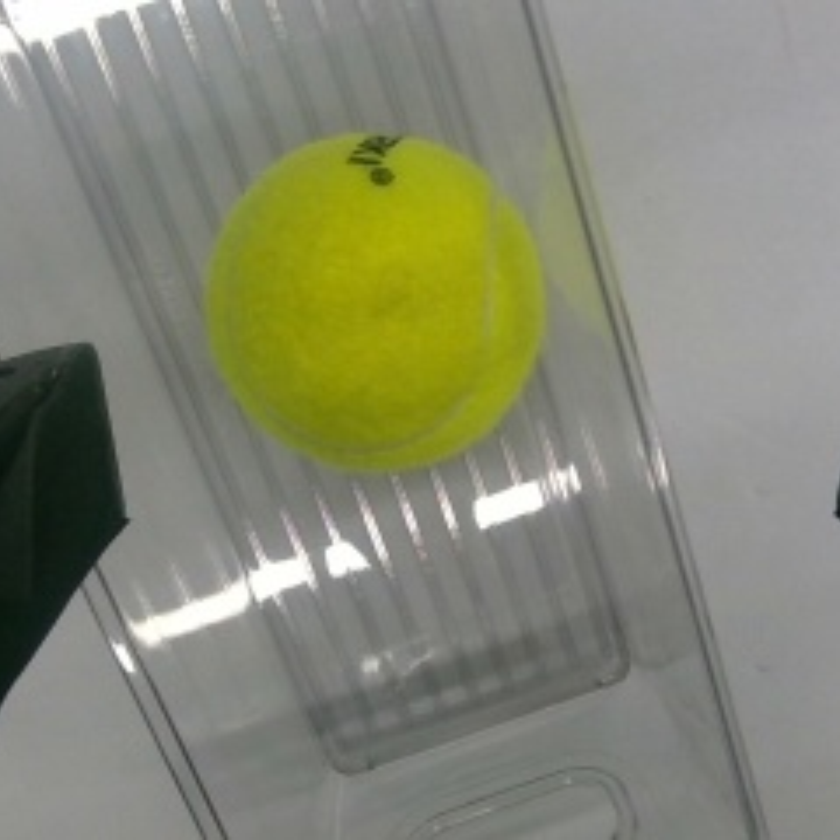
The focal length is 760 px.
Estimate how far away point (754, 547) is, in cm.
21.8
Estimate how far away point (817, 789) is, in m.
0.238
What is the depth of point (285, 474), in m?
0.199
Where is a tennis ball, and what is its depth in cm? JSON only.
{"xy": [372, 281], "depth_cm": 12.6}
